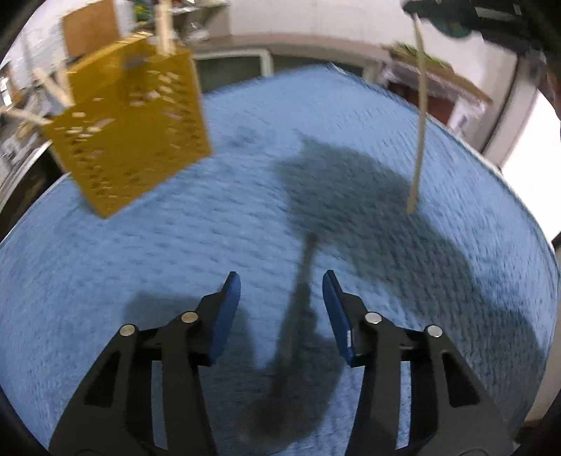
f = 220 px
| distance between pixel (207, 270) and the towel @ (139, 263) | 66 mm. |
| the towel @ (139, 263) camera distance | 157 mm. |
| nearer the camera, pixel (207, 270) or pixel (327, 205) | Pixel (207, 270). |
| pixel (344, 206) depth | 190 mm. |
